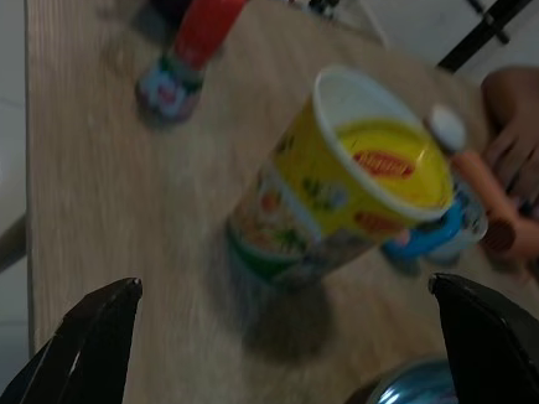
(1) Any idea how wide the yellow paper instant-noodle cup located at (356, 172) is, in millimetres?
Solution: 70 millimetres
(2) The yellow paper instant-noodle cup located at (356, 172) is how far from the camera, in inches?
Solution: 8.0 inches
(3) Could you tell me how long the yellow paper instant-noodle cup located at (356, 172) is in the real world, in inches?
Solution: 4.4 inches
